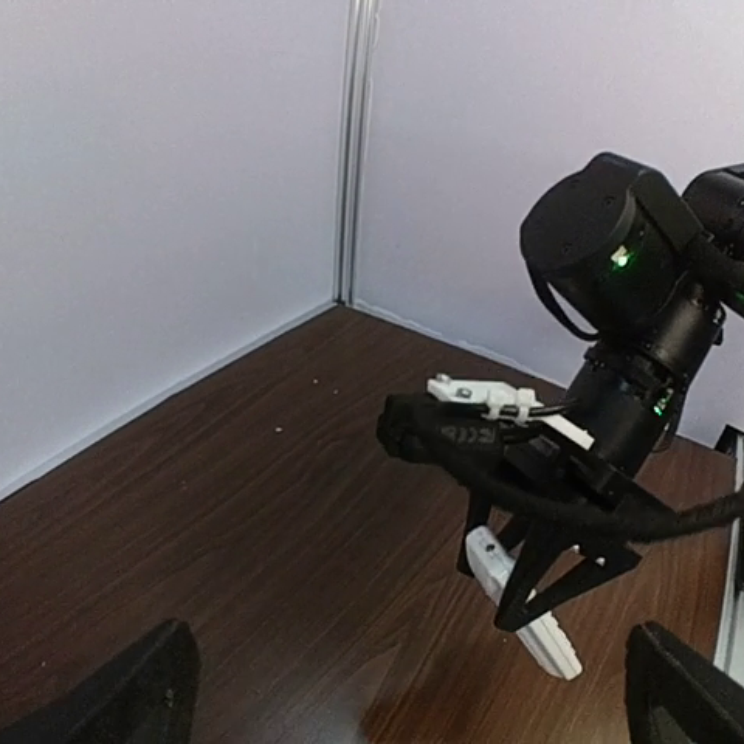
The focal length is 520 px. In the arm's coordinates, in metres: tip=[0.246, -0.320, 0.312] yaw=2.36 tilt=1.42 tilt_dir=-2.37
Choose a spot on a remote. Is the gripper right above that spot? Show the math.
Remote: pixel (547, 640)
Going straight down, the gripper lands: below the picture
Gap right in the picture ≈ 0.097 m
Gap up in the picture ≈ 0.104 m
Picture right, in the arm's axes = (cos(yaw), sin(yaw)) = (cos(2.36), sin(2.36)) = (-0.710, 0.704)
Picture up, in the arm's axes = (-sin(yaw), cos(yaw)) = (-0.704, -0.710)
Move = gap right * picture right + gap up * picture up = 0.097 * (-0.710, 0.704) + 0.104 * (-0.704, -0.710) = (-0.142, -0.006) m
Goal = tip + move = (0.246, -0.320) + (-0.142, -0.006) = (0.104, -0.326) m
Length of the move = sqrt((-0.142)^2 + (-0.006)^2) = 0.142 m
Lined up (within 0.02 m)? 0.142 >= 0.02, so no
